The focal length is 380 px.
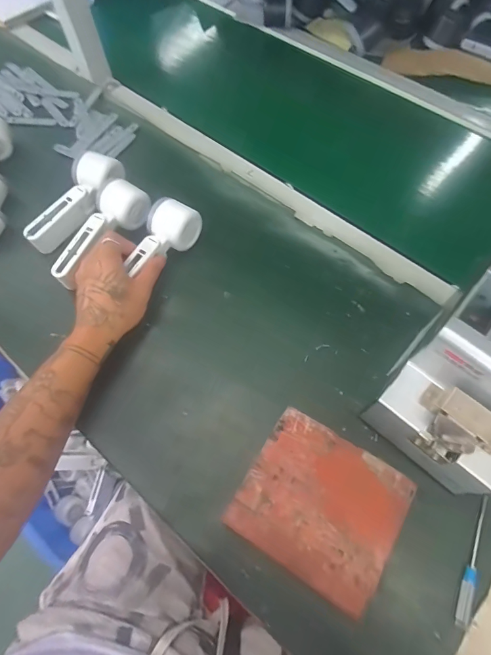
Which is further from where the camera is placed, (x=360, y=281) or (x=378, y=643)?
(x=360, y=281)

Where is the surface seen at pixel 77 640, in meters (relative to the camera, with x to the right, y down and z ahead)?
(-0.192, 0.357, 0.434)

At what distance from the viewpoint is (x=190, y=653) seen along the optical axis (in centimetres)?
46.7

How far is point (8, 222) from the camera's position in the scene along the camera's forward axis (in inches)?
21.57

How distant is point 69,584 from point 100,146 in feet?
2.150

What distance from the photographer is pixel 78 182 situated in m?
0.536

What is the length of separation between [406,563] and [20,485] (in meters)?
0.376

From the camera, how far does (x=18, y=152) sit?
60.5 cm

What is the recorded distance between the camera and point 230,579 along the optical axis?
37.7cm

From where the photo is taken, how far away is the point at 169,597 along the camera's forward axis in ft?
1.657

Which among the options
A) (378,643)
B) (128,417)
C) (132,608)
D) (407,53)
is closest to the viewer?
(378,643)

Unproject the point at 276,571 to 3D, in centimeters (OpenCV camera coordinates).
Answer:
(3.1, 24.2, 37.7)

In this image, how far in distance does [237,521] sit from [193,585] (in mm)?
265

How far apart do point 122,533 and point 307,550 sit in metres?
0.308

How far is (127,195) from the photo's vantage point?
51.7cm

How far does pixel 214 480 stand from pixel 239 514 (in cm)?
6.4

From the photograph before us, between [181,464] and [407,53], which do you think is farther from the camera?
[407,53]

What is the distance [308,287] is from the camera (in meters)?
0.509

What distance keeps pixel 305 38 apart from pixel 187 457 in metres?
0.822

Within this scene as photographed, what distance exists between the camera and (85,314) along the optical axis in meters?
0.428

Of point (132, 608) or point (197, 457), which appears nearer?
point (197, 457)

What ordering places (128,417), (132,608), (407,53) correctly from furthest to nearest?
(407,53)
(132,608)
(128,417)

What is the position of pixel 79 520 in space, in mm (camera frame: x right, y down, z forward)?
(-354, 411, 812)
